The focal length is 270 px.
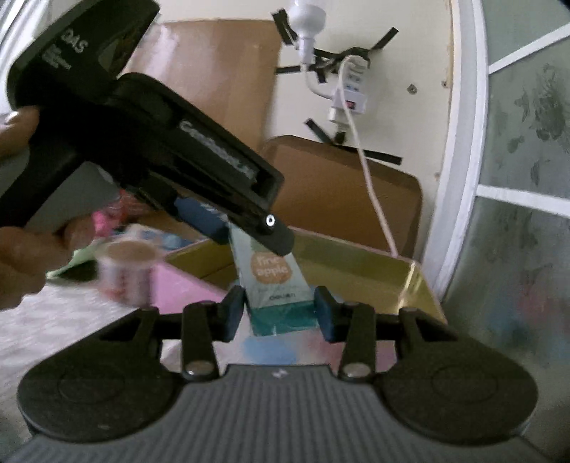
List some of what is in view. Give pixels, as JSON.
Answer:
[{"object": "bench", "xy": [53, 321]}]

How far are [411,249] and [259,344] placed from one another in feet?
1.346

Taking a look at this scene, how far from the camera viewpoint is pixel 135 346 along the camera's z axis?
2.30 inches

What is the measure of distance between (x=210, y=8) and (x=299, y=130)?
1.343 feet

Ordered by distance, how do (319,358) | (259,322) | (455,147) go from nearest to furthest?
(259,322) < (319,358) < (455,147)

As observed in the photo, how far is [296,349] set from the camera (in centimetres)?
18.5

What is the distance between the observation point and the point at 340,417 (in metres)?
0.042

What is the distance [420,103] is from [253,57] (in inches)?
14.62

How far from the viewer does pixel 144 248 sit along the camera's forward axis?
292mm

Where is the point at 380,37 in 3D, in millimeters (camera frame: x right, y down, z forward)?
(222, -428, 441)

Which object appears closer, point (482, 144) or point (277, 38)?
point (482, 144)

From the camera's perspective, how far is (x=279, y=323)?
0.396 feet

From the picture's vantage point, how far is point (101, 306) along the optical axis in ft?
0.767

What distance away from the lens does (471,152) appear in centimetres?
41.4

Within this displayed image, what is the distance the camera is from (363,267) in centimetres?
44.5

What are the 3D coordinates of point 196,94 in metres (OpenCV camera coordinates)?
(-0.187, -0.301, 0.510)

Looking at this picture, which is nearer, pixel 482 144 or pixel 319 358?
pixel 319 358

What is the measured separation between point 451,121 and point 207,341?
0.593 metres
